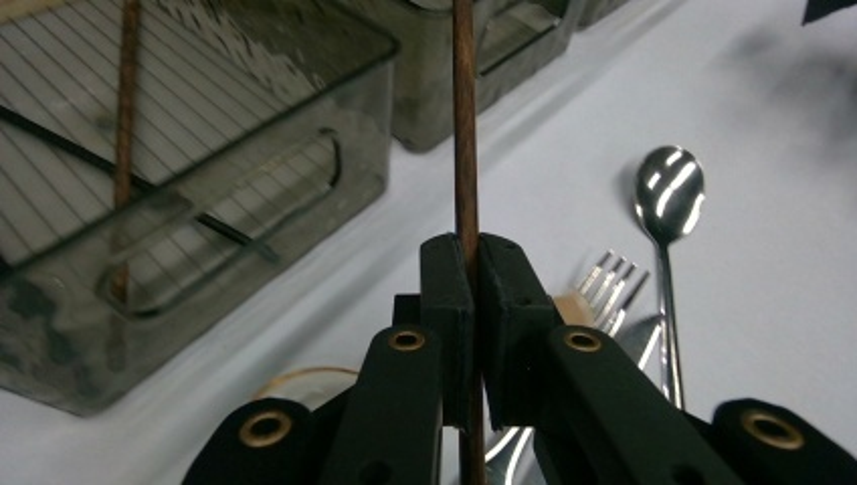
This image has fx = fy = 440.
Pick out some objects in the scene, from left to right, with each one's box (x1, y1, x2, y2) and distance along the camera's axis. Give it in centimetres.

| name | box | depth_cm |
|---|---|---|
| clear gray plastic bin | [0, 0, 396, 414] | 12.5 |
| black chopstick | [0, 105, 279, 261] | 20.7 |
| clear gray plastic bin | [342, 0, 584, 152] | 23.8 |
| silver metal fork | [485, 251, 649, 485] | 19.4 |
| silver metal spoon | [635, 146, 705, 410] | 21.4 |

